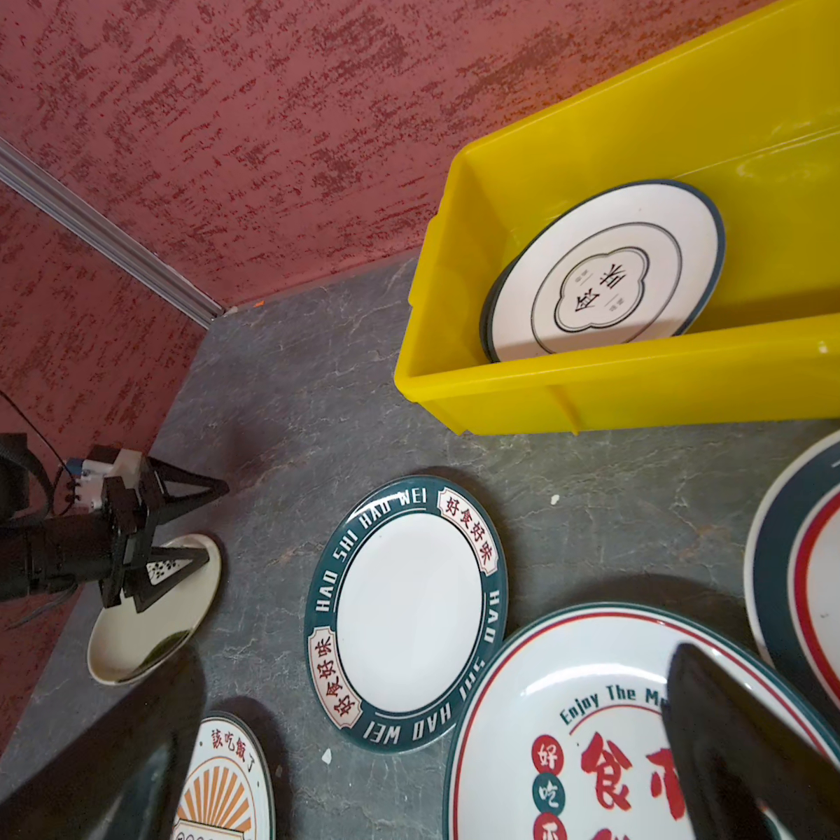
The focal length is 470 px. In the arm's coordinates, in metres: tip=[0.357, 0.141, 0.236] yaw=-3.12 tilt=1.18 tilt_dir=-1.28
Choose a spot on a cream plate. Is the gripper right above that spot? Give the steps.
Cream plate: pixel (614, 275)
Where the gripper would land: (659, 747)
Gap right in the image ≈ 0.049 m (as if seen from straight overhead; perspective puts the point's pixel left of the landing spot)
Gap up in the image ≈ 0.280 m
Image right, in the arm's axes = (cos(yaw), sin(yaw)) = (cos(-3.12), sin(-3.12)) = (-1.000, -0.022)
Image up, in the arm's axes = (-sin(yaw), cos(yaw)) = (0.022, -1.000)
Move = gap right × image right + gap up × image up = 0.049 × (-1.000, -0.022) + 0.280 × (0.022, -1.000) = (-0.043, -0.281) m
Target = tip + move = (0.357, 0.141) + (-0.043, -0.281) = (0.314, -0.140) m
Length of the move = √((-0.043)² + (-0.281)²) = 0.284 m
Lined up (within 0.02 m)? 0.284 ≥ 0.02, so no
